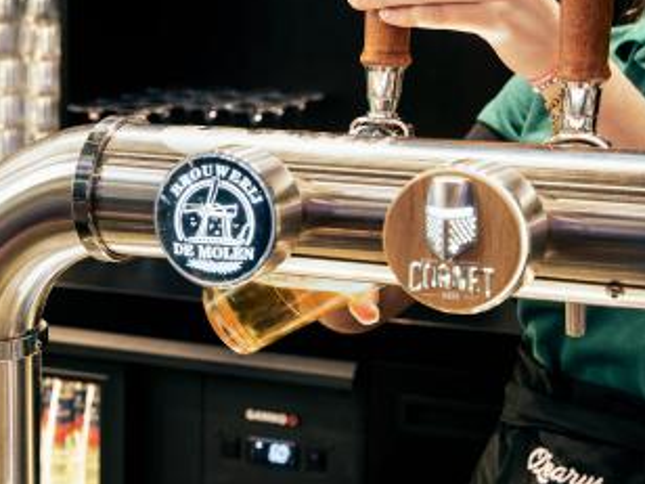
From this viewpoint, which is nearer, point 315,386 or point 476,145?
point 476,145

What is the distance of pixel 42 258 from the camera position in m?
0.89

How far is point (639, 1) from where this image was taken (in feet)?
6.65

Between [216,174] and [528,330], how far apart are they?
2.98 ft

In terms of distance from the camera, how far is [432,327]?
2.44 meters

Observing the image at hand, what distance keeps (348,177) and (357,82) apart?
2.53 meters

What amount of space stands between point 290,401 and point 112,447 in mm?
329

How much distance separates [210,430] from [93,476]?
0.38 m

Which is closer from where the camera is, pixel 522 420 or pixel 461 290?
pixel 461 290

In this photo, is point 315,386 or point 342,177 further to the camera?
point 315,386

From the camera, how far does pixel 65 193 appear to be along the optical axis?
86 centimetres

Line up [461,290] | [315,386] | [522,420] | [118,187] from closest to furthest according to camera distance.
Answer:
[461,290]
[118,187]
[522,420]
[315,386]

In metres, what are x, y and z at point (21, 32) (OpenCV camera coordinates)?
(-0.61, -0.43, 3.20)

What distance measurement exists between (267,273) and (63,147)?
170mm

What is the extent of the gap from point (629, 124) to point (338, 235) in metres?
0.37

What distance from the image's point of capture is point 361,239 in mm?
772

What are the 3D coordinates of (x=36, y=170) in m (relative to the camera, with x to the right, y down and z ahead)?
(-0.16, -0.04, 0.87)

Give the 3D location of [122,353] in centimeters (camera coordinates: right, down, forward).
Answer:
(-33, 18, 261)

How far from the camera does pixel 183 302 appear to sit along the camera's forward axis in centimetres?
258

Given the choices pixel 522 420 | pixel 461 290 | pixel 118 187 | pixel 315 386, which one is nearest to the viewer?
pixel 461 290

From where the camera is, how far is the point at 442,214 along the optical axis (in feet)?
2.35

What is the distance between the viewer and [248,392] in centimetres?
260

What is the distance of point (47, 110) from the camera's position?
124 inches
